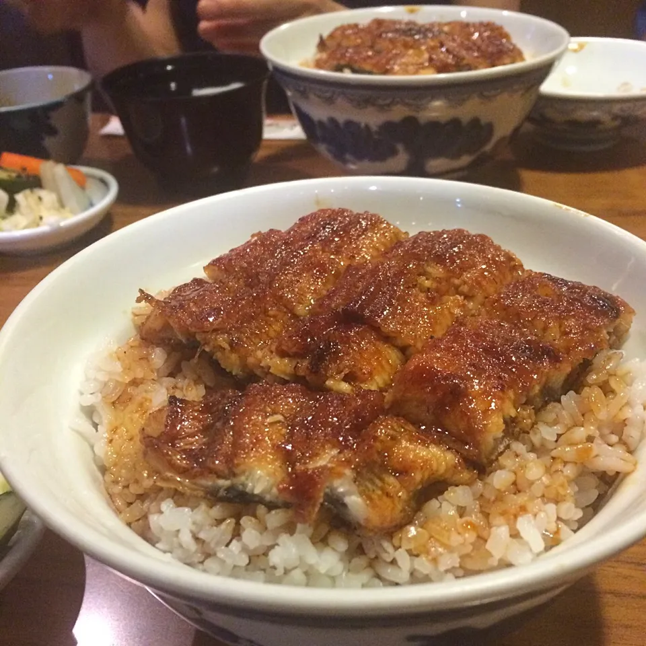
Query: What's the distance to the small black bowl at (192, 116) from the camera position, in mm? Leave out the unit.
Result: 555
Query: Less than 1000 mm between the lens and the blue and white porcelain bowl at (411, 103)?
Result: Yes
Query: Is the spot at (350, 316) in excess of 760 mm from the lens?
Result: No
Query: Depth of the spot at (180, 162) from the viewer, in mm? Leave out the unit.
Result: 572
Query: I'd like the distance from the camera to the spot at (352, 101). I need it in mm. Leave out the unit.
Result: 501
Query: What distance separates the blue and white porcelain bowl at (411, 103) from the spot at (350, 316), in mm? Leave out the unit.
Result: 169
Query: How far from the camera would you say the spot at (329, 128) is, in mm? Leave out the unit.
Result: 527
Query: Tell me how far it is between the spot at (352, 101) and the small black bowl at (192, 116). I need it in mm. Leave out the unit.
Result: 106
